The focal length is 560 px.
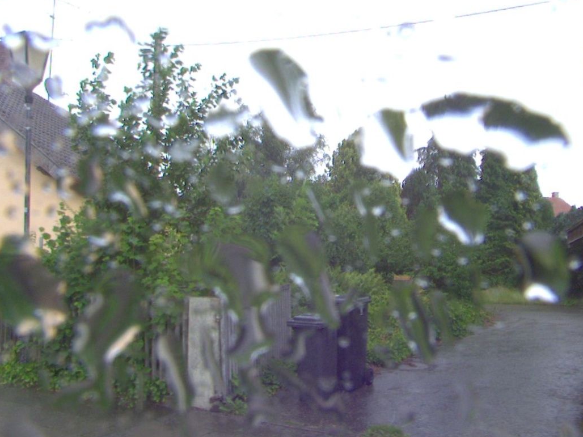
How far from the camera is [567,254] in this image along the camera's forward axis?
2655 cm

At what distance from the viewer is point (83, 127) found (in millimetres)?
6794

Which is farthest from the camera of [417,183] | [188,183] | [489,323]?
[417,183]

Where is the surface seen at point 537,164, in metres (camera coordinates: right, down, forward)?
(17.25, -3.61, 38.64)

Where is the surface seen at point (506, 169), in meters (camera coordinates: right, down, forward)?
(14.90, -3.23, 38.35)

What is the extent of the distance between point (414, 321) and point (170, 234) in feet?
15.8

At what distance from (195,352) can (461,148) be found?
3749 cm

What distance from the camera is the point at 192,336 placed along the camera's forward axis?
574 centimetres

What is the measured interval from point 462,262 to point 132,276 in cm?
1301

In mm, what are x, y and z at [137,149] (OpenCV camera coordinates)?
(-1682, -721, 6285)

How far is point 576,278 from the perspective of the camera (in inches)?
1103

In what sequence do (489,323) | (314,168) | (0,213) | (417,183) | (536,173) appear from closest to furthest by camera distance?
(489,323) < (0,213) < (417,183) < (536,173) < (314,168)

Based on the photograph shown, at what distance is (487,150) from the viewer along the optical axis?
3985cm

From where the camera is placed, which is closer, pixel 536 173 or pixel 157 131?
pixel 157 131

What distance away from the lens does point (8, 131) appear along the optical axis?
591 inches

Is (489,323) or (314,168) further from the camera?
(314,168)

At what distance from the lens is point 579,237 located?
22.7 meters

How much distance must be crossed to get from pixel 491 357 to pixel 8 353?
258 inches

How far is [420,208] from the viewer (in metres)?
31.2

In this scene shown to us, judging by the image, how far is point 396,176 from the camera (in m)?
32.9

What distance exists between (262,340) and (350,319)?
42.7 inches

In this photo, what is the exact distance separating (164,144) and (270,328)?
2433 millimetres

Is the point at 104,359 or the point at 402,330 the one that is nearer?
the point at 104,359
